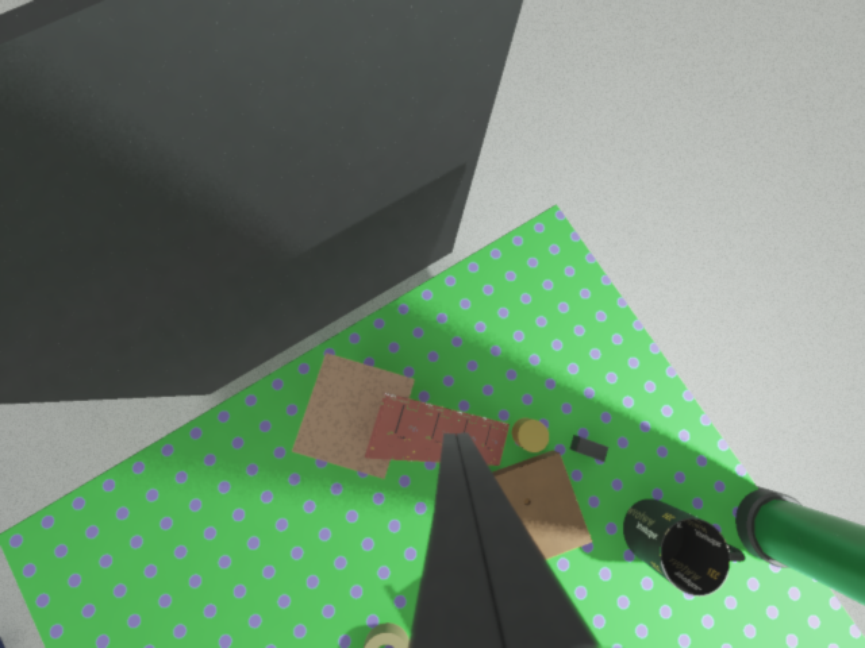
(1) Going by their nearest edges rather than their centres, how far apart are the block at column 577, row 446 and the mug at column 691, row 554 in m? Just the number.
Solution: 0.071
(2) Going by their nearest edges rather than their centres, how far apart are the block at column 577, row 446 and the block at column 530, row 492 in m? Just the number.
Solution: 0.020
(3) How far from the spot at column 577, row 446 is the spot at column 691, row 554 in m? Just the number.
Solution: 0.185
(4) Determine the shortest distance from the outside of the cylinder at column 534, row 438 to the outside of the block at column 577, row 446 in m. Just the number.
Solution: 0.041
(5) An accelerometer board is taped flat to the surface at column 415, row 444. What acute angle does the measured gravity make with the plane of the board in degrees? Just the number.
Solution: 41
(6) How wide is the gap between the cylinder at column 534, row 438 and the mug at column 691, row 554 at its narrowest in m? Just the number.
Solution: 0.143
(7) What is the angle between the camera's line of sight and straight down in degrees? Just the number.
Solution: 10
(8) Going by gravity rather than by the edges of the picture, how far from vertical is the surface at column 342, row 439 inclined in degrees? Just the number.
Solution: 90
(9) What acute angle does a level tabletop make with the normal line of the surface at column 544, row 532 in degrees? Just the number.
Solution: 90
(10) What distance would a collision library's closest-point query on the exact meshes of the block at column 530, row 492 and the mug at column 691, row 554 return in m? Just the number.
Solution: 0.051
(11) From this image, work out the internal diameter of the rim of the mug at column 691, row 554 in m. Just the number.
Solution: 0.077
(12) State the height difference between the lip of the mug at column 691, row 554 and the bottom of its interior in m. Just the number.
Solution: 0.070
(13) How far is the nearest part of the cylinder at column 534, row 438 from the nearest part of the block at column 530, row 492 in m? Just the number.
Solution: 0.013
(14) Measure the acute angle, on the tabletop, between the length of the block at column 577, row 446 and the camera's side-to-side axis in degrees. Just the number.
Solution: 20
